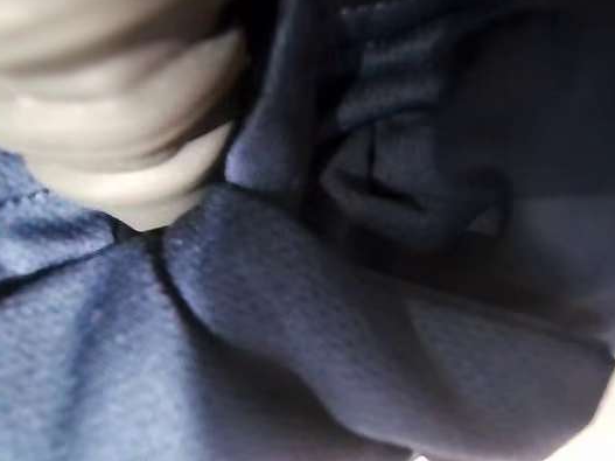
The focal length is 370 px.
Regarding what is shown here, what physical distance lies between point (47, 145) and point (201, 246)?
3.0 cm

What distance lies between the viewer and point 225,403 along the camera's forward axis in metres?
0.06

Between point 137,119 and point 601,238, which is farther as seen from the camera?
point 601,238

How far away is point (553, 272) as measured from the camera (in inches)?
3.04

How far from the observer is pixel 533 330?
6.5cm

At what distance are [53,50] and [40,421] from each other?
59 millimetres

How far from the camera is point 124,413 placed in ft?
0.20

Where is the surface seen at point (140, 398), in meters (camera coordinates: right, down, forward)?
(-0.028, 0.028, 0.060)

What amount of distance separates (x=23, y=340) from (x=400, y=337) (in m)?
0.07

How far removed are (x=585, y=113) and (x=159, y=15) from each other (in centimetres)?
8.2

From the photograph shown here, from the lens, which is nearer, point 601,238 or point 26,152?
point 26,152

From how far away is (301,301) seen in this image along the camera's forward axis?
6.1 cm

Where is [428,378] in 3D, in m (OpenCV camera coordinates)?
(0.020, 0.025, 0.063)

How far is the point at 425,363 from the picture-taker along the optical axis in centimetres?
6.4

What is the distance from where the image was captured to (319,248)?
6.4 centimetres

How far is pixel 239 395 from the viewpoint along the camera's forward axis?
0.197 feet

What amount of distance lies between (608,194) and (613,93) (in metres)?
0.02

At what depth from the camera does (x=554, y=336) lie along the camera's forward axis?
0.07 metres

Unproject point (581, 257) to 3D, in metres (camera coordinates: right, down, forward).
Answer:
(0.056, 0.006, 0.082)

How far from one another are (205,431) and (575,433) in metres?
0.06
